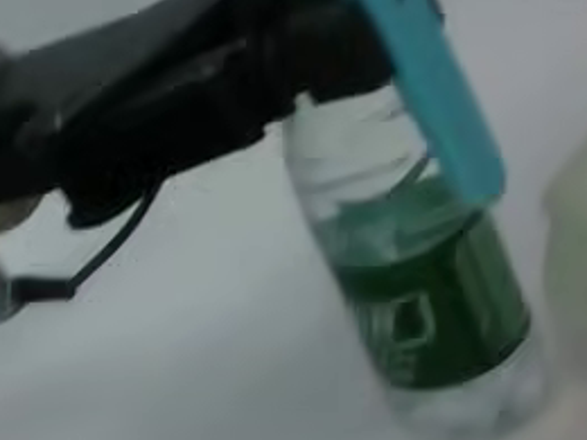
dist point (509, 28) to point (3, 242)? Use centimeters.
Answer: About 31.2 centimetres
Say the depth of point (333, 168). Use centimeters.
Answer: About 43.9 centimetres
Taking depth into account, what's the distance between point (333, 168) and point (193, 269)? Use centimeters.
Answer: About 24.5 centimetres
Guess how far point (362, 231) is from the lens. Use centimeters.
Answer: About 44.4 centimetres
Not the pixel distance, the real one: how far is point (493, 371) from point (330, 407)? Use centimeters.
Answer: About 8.7 centimetres
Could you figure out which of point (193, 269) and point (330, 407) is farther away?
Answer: Point (193, 269)
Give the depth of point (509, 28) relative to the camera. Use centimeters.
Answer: About 76.7 centimetres
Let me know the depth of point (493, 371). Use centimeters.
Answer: About 47.0 centimetres
